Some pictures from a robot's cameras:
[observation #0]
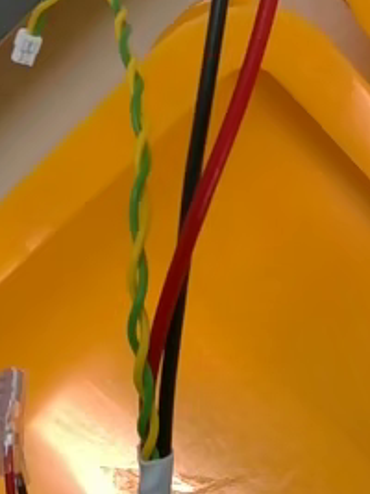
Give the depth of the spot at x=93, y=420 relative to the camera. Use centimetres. 30.1 cm.
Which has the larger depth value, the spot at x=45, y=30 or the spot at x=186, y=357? The spot at x=186, y=357.
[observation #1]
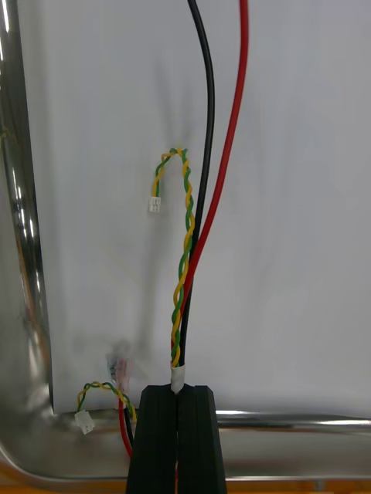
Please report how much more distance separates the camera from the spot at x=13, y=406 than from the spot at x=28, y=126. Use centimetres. 2.7 cm.
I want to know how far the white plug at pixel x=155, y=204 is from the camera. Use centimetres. 12.0 cm.
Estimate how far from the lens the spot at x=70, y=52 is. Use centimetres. 10.1 cm.
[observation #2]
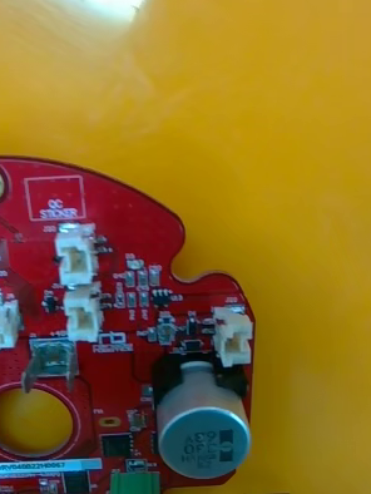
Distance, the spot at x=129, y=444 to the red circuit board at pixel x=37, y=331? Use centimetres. 3.2 cm.
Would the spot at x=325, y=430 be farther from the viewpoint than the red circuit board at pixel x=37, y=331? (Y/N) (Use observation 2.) Y.
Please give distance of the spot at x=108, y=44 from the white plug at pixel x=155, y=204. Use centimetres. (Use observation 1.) 5.7 cm.
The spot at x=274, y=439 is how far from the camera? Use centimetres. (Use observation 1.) 15.6 cm.
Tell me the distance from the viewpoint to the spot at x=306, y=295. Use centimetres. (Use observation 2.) 10.5 cm.
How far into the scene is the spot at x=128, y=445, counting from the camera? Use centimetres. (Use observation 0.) 30.7 cm.
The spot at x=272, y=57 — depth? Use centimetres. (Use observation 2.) 9.5 cm.
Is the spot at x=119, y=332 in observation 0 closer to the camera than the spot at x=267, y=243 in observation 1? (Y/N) N.
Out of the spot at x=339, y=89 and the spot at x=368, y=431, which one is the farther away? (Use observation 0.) The spot at x=368, y=431.
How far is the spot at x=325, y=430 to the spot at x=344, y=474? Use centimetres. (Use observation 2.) 1.3 cm.
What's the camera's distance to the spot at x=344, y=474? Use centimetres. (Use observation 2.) 11.4 cm.
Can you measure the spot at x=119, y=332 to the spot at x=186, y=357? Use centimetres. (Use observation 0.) 2.7 cm.
